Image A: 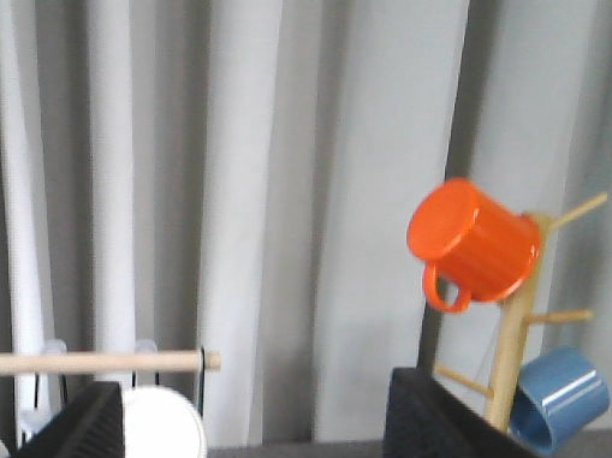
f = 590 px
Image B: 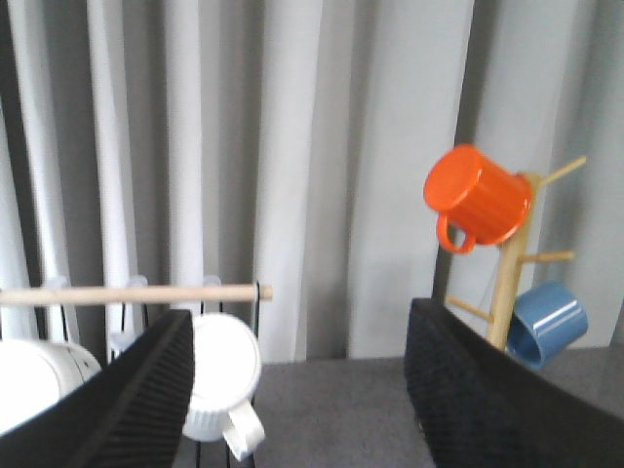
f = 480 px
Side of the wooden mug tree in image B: right.
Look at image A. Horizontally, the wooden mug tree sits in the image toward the right.
